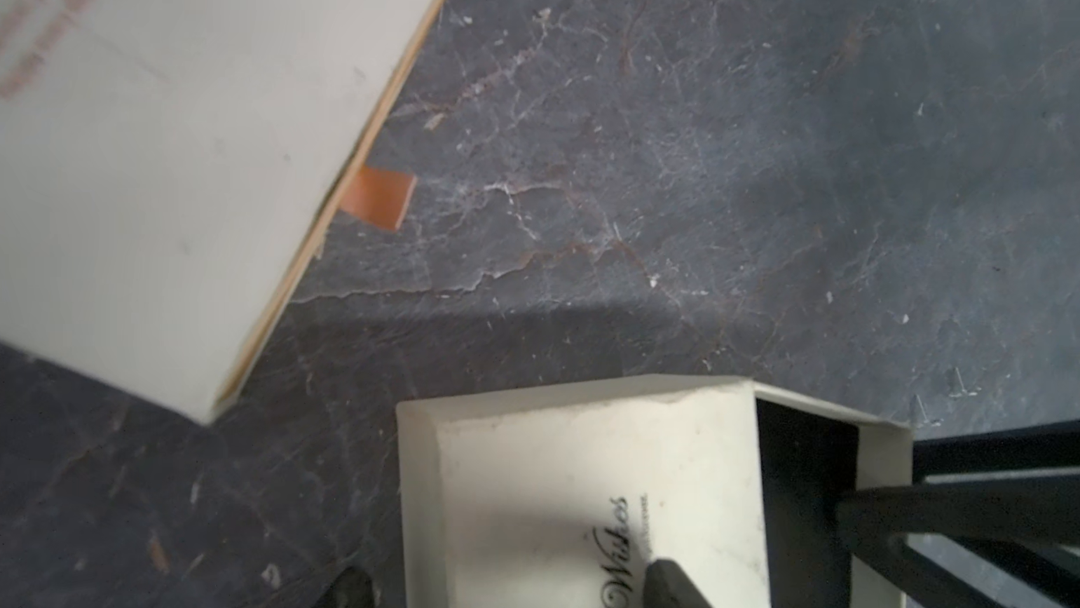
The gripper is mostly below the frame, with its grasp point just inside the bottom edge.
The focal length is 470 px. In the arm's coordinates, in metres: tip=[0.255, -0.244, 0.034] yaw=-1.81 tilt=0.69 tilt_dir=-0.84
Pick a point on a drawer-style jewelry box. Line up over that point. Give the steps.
Drawer-style jewelry box: at (553, 539)
Going straight down, the gripper lands at: (504, 594)
Offset right in the picture: about 0.005 m
Offset up in the picture: about 0.013 m
Picture right, in the arm's axes = (cos(yaw), sin(yaw)) = (cos(-1.81), sin(-1.81)) = (-0.237, -0.972)
Picture up, in the arm's axes = (-sin(yaw), cos(yaw)) = (0.972, -0.237)
Move = offset right * picture right + offset up * picture up = 0.005 * (-0.237, -0.972) + 0.013 * (0.972, -0.237) = (0.011, -0.008) m
Goal = tip + move = (0.255, -0.244) + (0.011, -0.008) = (0.266, -0.252) m
Length of the move = sqrt(0.011^2 + (-0.008)^2) = 0.014 m
Lined up before the move (within 0.02 m)? 0.014 < 0.02, so yes
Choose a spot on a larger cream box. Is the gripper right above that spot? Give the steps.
Larger cream box: at (80, 138)
Going straight down, the gripper lands at: (504, 594)
Offset right in the picture: about -0.068 m
Offset up in the picture: about 0.071 m
Picture right, in the arm's axes = (cos(yaw), sin(yaw)) = (cos(-1.81), sin(-1.81)) = (-0.237, -0.972)
Picture up, in the arm's axes = (-sin(yaw), cos(yaw)) = (0.972, -0.237)
Move = offset right * picture right + offset up * picture up = -0.068 * (-0.237, -0.972) + 0.071 * (0.972, -0.237) = (0.085, 0.049) m
Goal = tip + move = (0.255, -0.244) + (0.085, 0.049) = (0.340, -0.195) m
Length of the move = sqrt(0.085^2 + 0.049^2) = 0.098 m
Lined up (within 0.02 m)? 0.098 >= 0.02, so no
